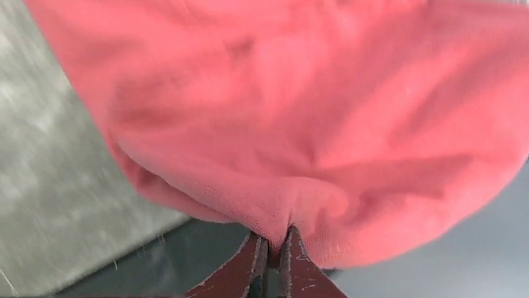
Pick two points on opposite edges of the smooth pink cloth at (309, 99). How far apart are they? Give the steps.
Physical size: about 27.5 cm
Edge pixels: (34, 16), (522, 163)
Size in pixels = sqrt((522 - 34)^2 + (163 - 16)^2) = 510 px
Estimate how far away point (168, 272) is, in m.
0.272
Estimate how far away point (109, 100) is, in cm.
22.6
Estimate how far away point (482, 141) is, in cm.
20.0
